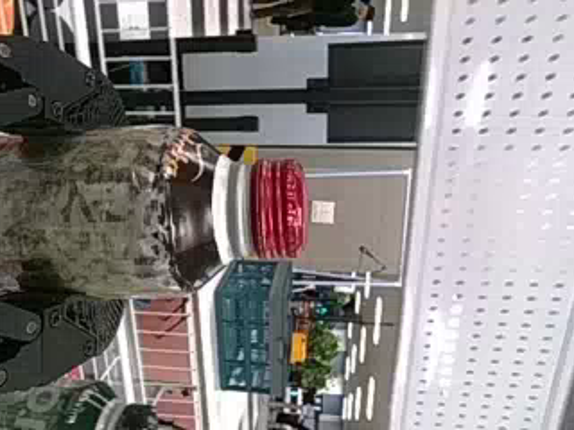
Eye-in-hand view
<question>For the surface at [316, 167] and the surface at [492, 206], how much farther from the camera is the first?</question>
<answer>169 cm</answer>
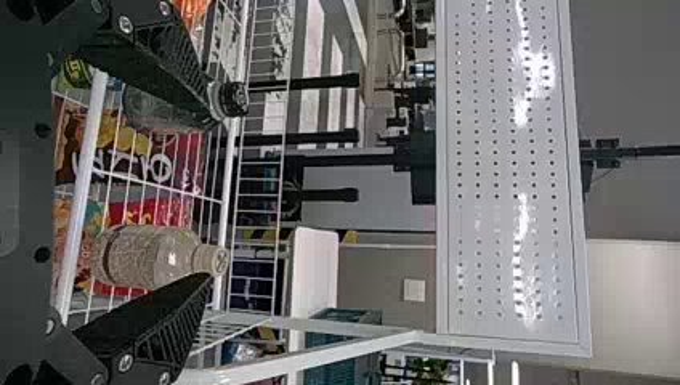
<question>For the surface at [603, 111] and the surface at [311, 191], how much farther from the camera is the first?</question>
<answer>130 cm</answer>
